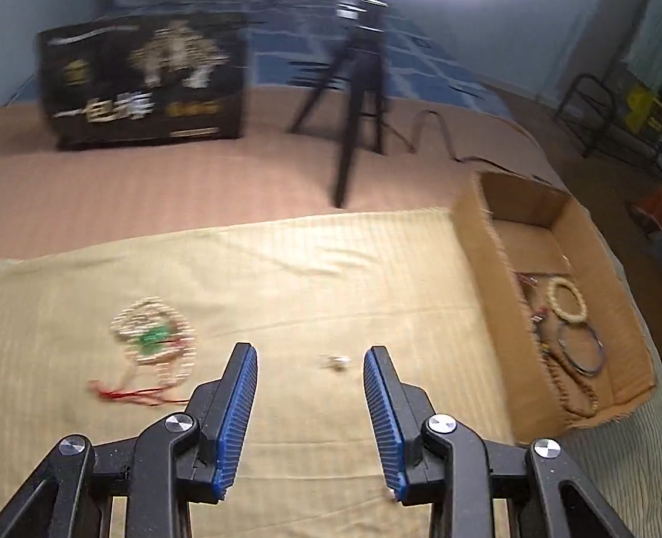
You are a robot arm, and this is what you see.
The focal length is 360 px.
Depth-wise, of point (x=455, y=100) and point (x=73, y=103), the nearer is point (x=73, y=103).
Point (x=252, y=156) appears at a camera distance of 37.9cm.
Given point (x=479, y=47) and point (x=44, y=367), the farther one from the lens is point (x=479, y=47).
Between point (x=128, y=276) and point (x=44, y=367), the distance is 10.3cm.
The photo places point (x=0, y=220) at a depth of 25.0cm.
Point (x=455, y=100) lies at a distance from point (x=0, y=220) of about 73.7cm.
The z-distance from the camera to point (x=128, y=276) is 25.8cm.
